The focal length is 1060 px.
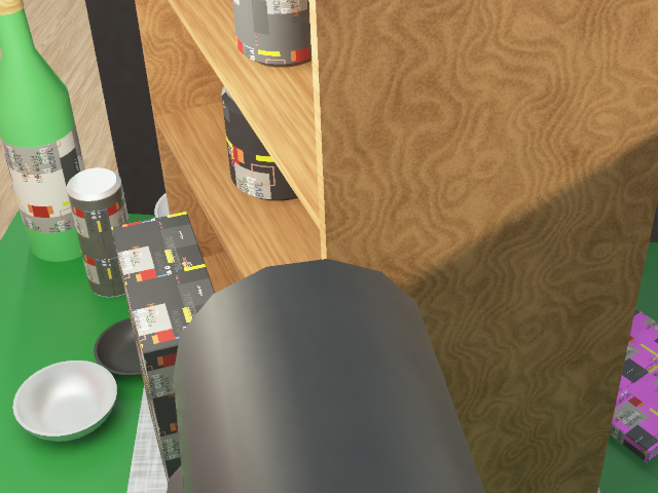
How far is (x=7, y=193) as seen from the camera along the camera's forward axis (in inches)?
109.21

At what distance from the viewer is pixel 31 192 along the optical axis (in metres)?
1.109

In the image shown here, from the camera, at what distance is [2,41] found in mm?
1025

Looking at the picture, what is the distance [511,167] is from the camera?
0.610 meters

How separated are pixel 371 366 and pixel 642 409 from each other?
26.72 inches

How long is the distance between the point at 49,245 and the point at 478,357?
607mm

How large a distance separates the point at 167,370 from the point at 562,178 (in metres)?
0.315

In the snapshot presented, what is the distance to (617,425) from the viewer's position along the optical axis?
3.087 ft

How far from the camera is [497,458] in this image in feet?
2.569

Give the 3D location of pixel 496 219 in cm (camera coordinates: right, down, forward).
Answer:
(10.0, -1.6, 63.1)

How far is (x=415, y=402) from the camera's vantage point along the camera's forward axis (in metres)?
0.337

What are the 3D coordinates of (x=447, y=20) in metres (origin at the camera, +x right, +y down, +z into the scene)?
(0.060, -0.114, 0.532)

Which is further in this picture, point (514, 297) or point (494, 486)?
point (494, 486)

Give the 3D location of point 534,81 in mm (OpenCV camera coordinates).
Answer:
(112, -91, 578)

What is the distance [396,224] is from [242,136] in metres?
0.306

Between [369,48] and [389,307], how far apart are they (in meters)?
0.192

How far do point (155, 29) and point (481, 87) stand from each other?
484 millimetres

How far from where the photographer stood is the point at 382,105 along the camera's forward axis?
0.547 meters

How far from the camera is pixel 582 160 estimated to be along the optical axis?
2.067ft
